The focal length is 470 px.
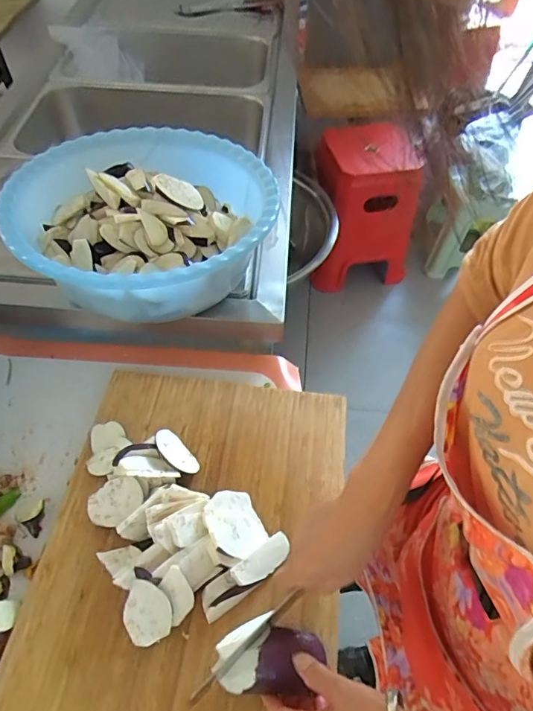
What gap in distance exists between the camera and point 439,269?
1803 millimetres

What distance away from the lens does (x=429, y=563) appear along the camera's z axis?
0.48 m

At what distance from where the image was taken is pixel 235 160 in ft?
2.42

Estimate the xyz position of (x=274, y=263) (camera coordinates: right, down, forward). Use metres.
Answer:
(0.012, -0.145, 0.768)

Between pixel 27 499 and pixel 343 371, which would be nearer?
pixel 27 499

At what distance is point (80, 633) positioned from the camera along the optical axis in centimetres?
46.0

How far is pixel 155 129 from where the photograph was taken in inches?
29.60

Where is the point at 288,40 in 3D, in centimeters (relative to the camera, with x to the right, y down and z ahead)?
(5.6, -80.4, 126.0)

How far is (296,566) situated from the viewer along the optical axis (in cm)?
41.8

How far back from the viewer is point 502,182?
161.2 cm

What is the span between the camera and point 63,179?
0.72 meters

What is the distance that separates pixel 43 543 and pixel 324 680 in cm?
35.0

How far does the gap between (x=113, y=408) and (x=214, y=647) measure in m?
0.32

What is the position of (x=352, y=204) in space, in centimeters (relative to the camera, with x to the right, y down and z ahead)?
(27.5, -48.0, 154.4)

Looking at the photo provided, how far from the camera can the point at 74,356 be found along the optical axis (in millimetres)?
698

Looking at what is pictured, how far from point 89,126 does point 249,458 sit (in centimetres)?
90.3

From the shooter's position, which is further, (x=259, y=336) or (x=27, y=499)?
(x=259, y=336)

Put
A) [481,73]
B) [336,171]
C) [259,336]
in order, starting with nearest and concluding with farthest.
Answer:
[259,336] < [336,171] < [481,73]

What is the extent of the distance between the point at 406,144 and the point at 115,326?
4.159ft

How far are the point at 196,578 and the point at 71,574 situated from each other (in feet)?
0.46

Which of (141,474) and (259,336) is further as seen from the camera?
(259,336)

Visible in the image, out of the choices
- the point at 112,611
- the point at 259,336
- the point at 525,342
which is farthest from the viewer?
the point at 259,336

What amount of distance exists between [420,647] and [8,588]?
46.6 cm
